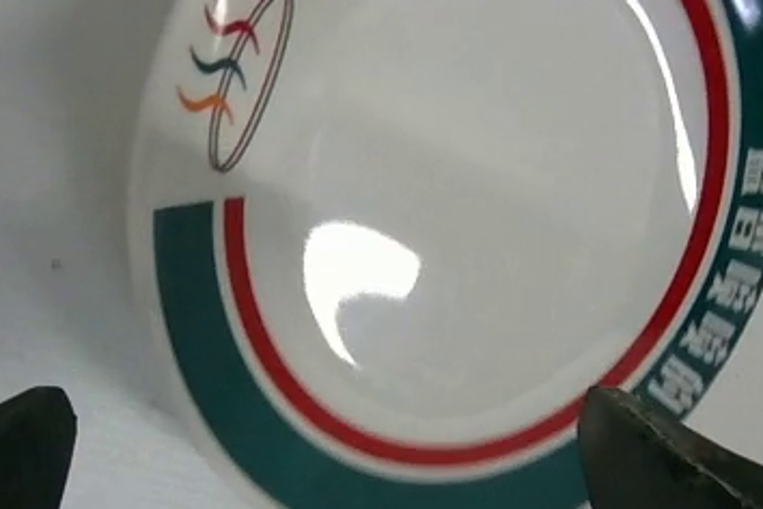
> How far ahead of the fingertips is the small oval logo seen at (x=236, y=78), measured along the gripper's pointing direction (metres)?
0.070 meters.
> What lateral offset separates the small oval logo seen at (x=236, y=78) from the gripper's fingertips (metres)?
Left: 0.019 meters.
